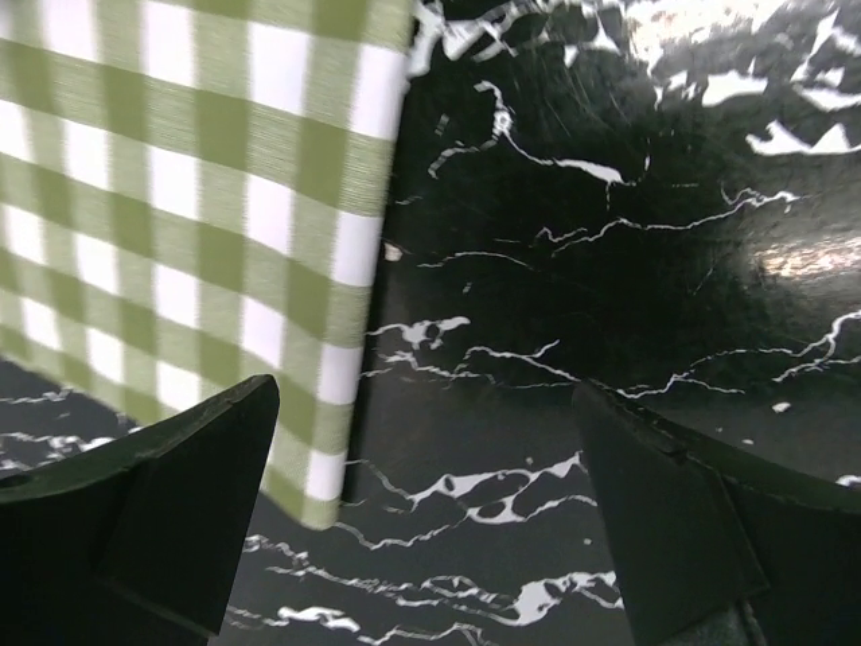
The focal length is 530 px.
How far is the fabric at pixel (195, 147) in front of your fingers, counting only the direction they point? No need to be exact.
Around 10 centimeters
